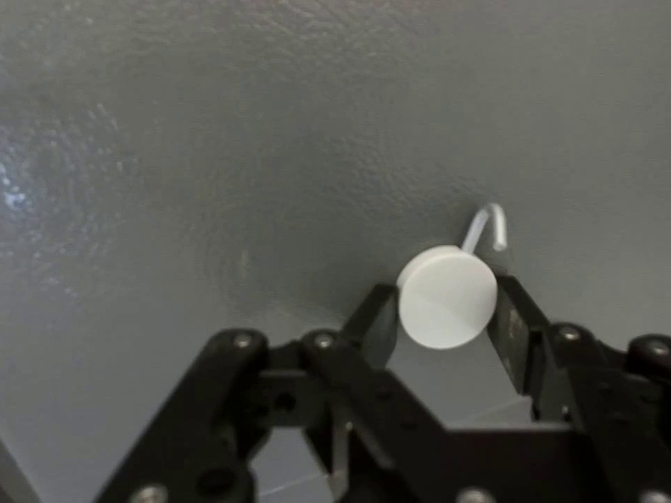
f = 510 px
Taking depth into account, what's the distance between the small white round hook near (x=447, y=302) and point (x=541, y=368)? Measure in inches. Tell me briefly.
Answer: Around 1.7 inches.
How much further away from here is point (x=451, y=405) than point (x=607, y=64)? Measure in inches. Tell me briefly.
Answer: That's about 1.3 inches.
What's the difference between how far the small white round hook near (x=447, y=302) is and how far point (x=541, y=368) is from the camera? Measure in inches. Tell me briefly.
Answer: 1.6 inches farther.
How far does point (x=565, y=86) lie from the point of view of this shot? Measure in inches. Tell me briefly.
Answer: The camera is 5.9 inches from point (x=565, y=86).
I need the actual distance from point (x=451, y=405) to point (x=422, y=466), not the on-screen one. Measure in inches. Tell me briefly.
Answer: It's about 4.5 inches.
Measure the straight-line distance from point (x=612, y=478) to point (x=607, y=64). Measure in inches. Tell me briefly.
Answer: About 4.9 inches apart.
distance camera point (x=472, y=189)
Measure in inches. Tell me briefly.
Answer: That's 6.2 inches.
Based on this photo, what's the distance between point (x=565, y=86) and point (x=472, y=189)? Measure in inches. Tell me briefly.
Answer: My estimate is 1.6 inches.
